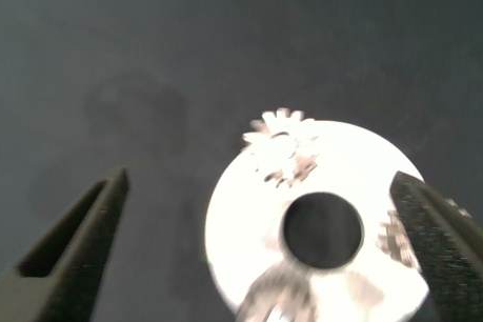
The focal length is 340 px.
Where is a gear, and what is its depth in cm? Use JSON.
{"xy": [277, 309], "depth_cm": 20.7}
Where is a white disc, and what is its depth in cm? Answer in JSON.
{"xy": [370, 293], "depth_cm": 20.5}
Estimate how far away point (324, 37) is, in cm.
22.6
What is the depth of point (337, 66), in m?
0.22
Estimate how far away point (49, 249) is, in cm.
8.6
